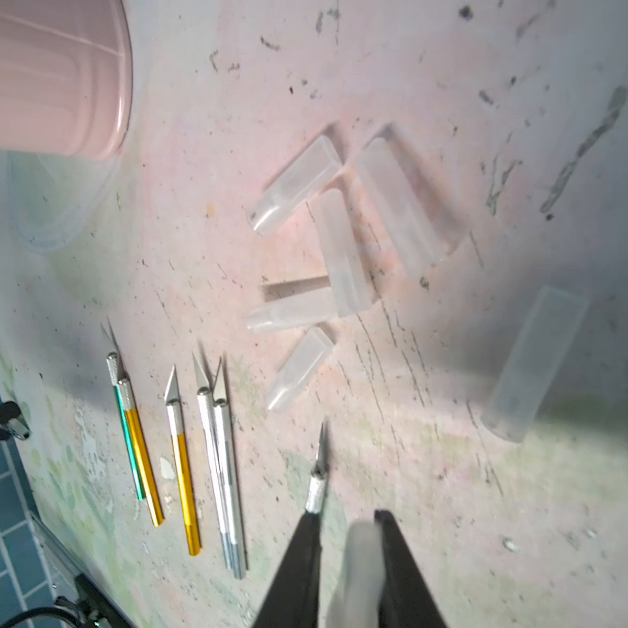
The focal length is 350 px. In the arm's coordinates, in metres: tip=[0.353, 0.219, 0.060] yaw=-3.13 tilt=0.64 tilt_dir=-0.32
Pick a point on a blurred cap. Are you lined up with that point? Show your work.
Blurred cap: pixel (360, 571)
Spot straight below the gripper: (412, 441)
Error right in the picture ~ 0.014 m (measured in the arm's xy plane; from this camera angle, the point appears left of the landing spot)
Error up in the picture ~ 0.008 m (measured in the arm's xy plane; from this camera angle, the point appears below the landing spot)
Picture right, in the arm's axes = (cos(yaw), sin(yaw)) = (cos(-3.13), sin(-3.13)) = (-1.000, -0.012)
Picture up, in the arm's axes = (-sin(yaw), cos(yaw)) = (0.012, -1.000)
Move = error right * picture right + error up * picture up = 0.014 * (-1.000, -0.012) + 0.008 * (0.012, -1.000) = (-0.014, -0.008) m
Goal = tip + move = (0.353, 0.219) + (-0.014, -0.008) = (0.339, 0.211) m
Distance to move = sqrt((-0.014)**2 + (-0.008)**2) = 0.016 m
Lined up (within 0.02 m)? 0.016 < 0.02, so yes
